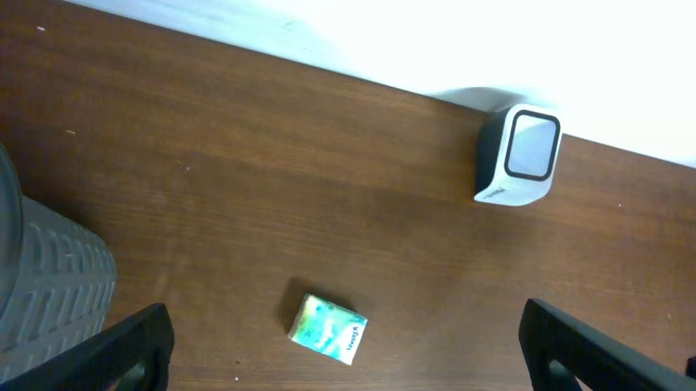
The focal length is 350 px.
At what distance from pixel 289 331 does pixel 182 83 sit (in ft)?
1.070

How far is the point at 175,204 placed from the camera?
0.401 meters

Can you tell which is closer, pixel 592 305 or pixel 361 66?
pixel 361 66

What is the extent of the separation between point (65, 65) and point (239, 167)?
8.82 inches

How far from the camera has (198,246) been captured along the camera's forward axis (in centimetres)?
39.9

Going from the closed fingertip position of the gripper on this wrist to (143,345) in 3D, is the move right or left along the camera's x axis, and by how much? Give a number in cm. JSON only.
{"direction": "left", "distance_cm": 4.8}

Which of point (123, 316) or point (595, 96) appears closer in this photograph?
point (123, 316)

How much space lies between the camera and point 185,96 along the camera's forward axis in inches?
16.83

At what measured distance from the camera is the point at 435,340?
452mm

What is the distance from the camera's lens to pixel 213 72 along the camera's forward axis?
44.2 centimetres

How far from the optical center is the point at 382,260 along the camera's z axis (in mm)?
454

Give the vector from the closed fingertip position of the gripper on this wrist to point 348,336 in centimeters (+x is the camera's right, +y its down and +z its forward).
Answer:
(0.0, 12.2, 29.7)

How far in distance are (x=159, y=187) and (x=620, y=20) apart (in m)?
0.513

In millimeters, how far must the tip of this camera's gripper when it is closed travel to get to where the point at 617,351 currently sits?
60

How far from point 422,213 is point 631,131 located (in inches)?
14.71

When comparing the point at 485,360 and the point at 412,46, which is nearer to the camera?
the point at 412,46

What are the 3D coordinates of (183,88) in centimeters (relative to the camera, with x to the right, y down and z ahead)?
(-20.3, -13.2, 42.8)

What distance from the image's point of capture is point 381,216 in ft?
1.524

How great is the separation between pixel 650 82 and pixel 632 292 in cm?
32.9

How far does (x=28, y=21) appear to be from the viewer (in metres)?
0.397

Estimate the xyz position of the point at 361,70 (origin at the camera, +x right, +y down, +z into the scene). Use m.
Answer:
(0.017, -0.172, 0.480)

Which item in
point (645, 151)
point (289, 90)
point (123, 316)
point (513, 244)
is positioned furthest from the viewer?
point (645, 151)

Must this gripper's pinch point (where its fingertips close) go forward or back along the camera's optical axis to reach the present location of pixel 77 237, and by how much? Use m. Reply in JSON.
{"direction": "forward", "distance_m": 0.185}

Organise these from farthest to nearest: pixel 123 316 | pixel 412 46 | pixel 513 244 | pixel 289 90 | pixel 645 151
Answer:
pixel 645 151 → pixel 513 244 → pixel 289 90 → pixel 412 46 → pixel 123 316

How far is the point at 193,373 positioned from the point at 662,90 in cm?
65.5

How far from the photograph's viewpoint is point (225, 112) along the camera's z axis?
0.436 metres

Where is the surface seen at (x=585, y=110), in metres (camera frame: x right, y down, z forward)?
(0.341, -0.124, 0.505)
